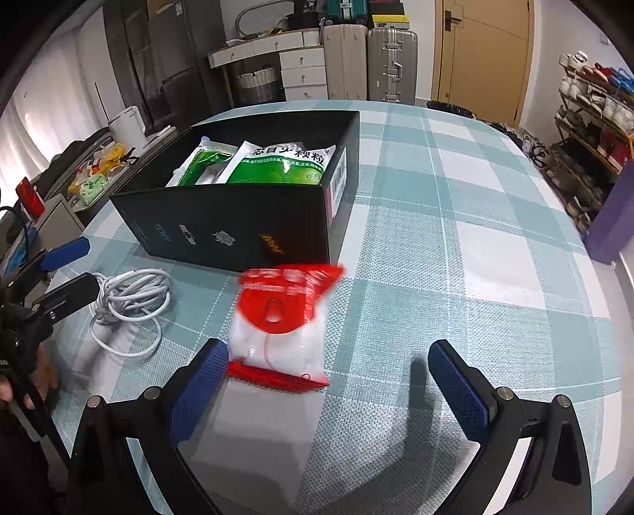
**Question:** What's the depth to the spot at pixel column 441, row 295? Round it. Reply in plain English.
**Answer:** Seen from the camera, the spot at pixel column 441, row 295 lies at a depth of 14 centimeters.

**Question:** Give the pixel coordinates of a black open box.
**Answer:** column 245, row 222

